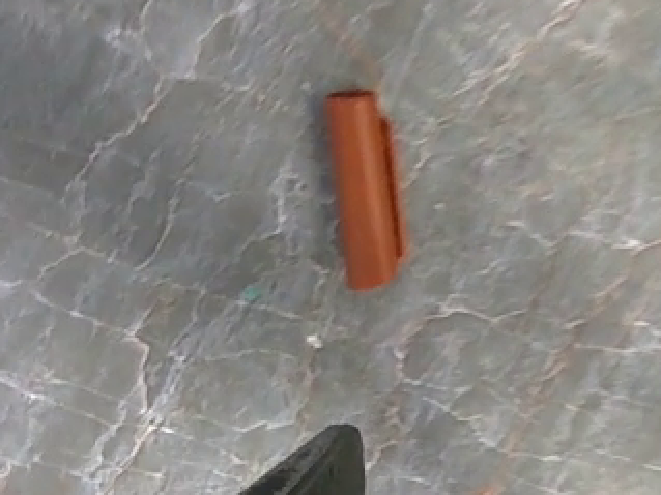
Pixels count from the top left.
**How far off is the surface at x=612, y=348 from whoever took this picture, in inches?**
8.8 in

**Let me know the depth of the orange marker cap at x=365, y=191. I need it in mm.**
198 mm

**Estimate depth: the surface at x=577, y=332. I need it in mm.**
221 mm

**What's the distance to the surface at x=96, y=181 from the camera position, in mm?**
202 mm

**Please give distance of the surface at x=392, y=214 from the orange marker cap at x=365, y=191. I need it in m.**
0.010 m

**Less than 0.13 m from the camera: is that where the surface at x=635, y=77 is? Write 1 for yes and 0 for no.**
0

